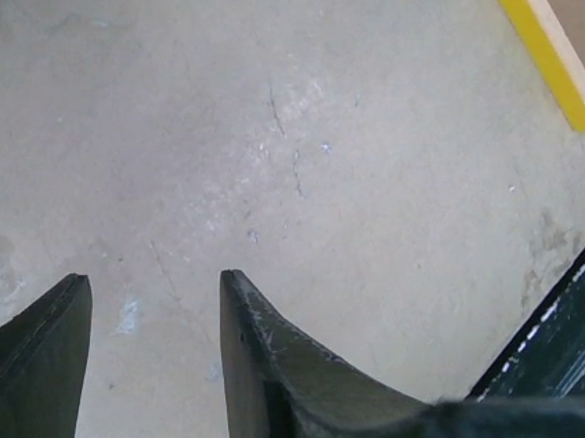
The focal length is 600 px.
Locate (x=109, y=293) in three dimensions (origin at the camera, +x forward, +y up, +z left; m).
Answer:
(0.320, -0.042, 0.101)

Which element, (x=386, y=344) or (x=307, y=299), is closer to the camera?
(x=307, y=299)

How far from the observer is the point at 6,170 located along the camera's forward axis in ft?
0.915

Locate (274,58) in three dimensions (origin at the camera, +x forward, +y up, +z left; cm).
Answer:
(34.5, 9.3, 1.1)

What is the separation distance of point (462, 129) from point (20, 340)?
38.2cm

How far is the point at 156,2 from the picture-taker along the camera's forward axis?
0.302m

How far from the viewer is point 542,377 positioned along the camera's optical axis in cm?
51.5

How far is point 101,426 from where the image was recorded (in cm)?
33.2

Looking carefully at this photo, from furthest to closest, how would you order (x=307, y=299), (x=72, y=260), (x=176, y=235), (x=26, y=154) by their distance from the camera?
(x=307, y=299) > (x=176, y=235) > (x=72, y=260) > (x=26, y=154)

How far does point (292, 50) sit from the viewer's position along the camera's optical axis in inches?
13.79

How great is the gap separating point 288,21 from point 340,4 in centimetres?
3.8

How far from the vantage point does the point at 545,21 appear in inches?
17.01

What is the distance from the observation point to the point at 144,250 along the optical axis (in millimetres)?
326

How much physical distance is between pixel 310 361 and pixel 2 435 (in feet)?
0.144

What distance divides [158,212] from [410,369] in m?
0.225

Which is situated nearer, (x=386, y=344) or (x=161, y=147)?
(x=161, y=147)

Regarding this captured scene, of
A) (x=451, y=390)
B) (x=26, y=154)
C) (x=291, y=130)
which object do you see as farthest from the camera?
(x=451, y=390)

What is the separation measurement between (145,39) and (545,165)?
32.0 cm

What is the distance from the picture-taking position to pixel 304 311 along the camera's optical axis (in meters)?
0.390

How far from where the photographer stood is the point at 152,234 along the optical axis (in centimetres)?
32.6

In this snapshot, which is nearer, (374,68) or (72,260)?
(72,260)

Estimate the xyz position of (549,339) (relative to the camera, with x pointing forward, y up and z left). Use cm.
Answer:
(51.2, -9.3, -19.7)

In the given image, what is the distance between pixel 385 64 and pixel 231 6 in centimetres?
11.1
